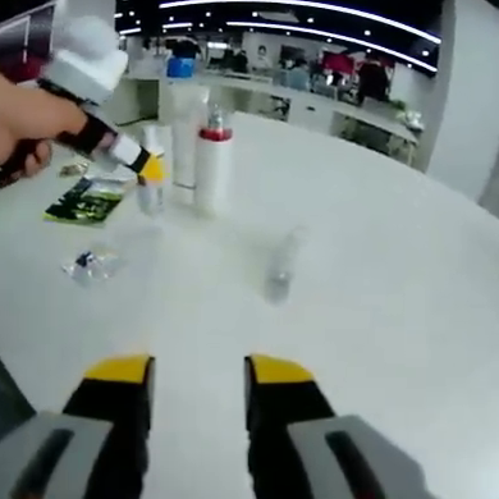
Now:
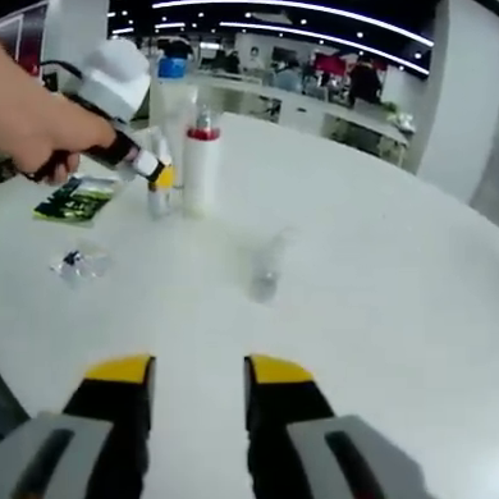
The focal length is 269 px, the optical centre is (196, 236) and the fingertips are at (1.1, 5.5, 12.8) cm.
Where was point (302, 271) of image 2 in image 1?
[311, 271]
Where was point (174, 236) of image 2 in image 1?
[187, 236]
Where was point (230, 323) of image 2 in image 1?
[238, 324]
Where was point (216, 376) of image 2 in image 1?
[218, 377]
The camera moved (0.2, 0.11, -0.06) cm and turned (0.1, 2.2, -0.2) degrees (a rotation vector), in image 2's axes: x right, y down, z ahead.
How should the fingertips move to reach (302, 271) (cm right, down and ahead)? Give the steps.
Match in image 1: (311, 271)
Lens distortion: small
Corrected for the turn = (311, 271) rotated by (-0.1, -2.2, 0.2) degrees = (299, 271)
Shift in x = 299 − 302 = -3 px, too small to triangulate
Depth ≈ 31.8 cm
Right of the camera ≈ 13.2 cm
Down from the camera ≈ 4.4 cm
From the fingertips = (right, down, depth) − fingertips = (13.2, 4.4, 31.8) − (1.1, 5.5, 12.8) = (12.1, -1.1, 19.0) cm
If I closed now, would that point be between the fingertips? no
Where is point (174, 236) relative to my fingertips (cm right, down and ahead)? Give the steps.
Match in image 1: (187, 236)
Lens distortion: small
Corrected for the turn = (187, 236) rotated by (-0.1, -2.2, 0.2) degrees = (177, 236)
Shift in x = 177 − 174 = 3 px, too small to triangulate
Depth ≈ 35.7 cm
Right of the camera = (x − centre x) × depth ÷ focal length = (174 − 196) × 35.7 ÷ 269 = -2.9 cm
Down from the camera = (y − centre y) × depth ÷ focal length = (236 − 236) × 35.7 ÷ 269 = 0.0 cm
From the fingertips = (right, down, depth) − fingertips = (-2.9, 0.0, 35.7) − (1.1, 5.5, 12.8) = (-4.0, -5.5, 22.9) cm
If I closed now, would that point be between the fingertips? no
